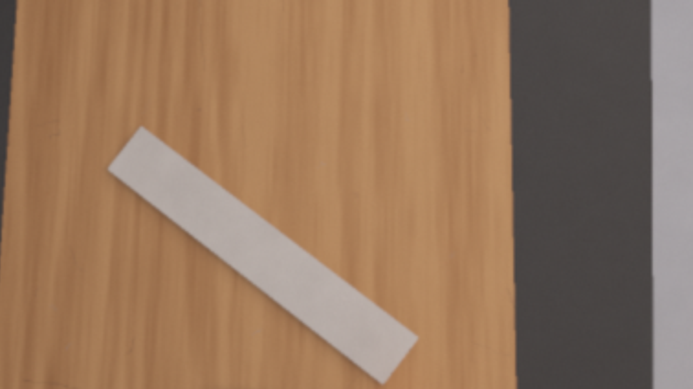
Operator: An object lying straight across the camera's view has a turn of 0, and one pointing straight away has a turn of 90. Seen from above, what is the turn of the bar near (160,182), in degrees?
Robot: 38
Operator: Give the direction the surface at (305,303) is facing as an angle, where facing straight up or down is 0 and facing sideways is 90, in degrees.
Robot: 0
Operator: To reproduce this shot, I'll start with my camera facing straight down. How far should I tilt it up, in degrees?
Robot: 14
